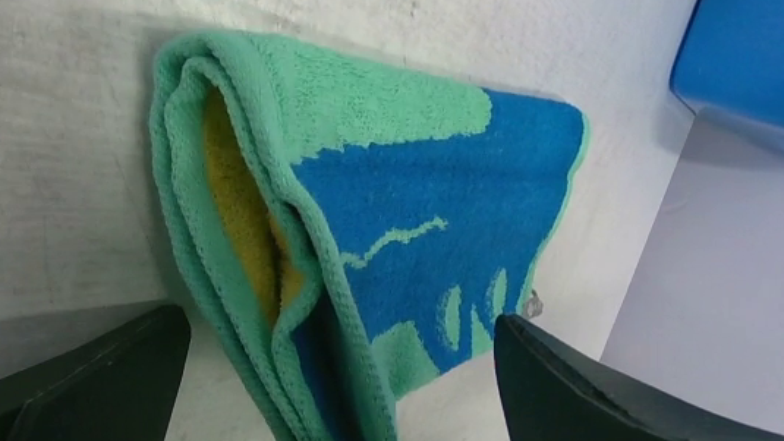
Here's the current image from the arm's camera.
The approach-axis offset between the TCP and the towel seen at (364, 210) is 4 centimeters.
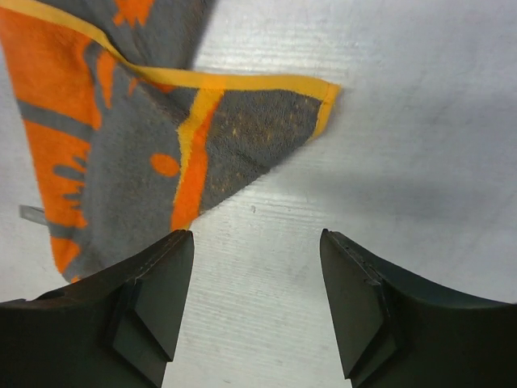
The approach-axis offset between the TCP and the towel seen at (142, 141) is 8 centimeters.
